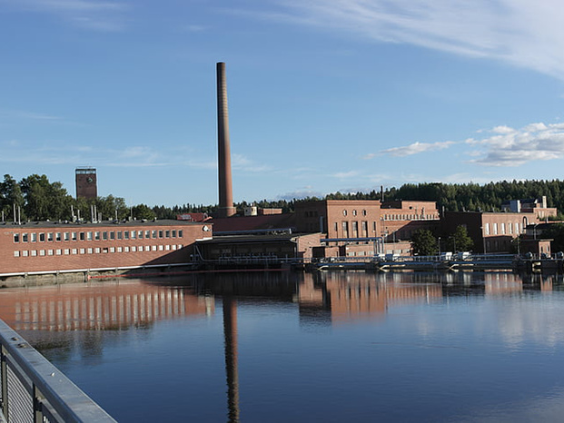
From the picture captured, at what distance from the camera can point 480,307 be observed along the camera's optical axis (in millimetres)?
39314

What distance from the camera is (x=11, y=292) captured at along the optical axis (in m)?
58.3

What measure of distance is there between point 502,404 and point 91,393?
40.9ft

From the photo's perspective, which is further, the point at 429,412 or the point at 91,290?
the point at 91,290

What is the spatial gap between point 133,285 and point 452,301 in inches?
1333

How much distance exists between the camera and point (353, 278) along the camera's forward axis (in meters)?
66.3

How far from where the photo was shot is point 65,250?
243 ft

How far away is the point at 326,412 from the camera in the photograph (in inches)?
695

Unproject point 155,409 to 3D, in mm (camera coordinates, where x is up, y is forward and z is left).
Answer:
(-5696, 18376, 3624)

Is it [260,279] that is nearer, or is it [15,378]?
[15,378]

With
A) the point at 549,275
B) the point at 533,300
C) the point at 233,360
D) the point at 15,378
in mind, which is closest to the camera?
the point at 15,378

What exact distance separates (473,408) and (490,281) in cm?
4138

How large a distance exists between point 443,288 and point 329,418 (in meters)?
37.3

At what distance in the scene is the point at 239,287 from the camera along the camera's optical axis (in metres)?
59.0

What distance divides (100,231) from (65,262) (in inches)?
220

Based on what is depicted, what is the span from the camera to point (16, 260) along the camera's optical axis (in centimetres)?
6944

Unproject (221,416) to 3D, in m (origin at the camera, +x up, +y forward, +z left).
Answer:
(-5.66, 17.74, 1.68)

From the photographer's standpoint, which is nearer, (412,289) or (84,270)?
(412,289)

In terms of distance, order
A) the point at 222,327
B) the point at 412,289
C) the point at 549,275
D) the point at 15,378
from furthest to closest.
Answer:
1. the point at 549,275
2. the point at 412,289
3. the point at 222,327
4. the point at 15,378

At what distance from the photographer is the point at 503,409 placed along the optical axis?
17.8 meters

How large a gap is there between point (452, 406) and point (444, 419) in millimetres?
1309

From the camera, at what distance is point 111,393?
795 inches

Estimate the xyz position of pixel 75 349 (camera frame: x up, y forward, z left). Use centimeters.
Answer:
(-611, 2837, 916)
